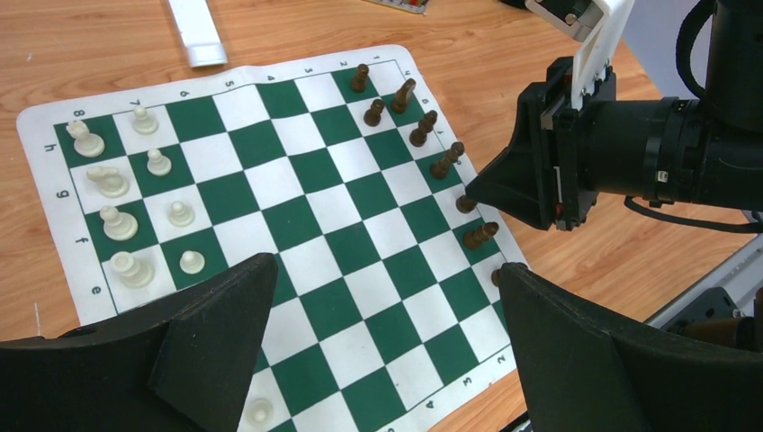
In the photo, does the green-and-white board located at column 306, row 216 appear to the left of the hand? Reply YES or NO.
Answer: YES
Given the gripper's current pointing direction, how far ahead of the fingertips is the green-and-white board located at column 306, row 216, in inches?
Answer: Around 4.8 inches forward.
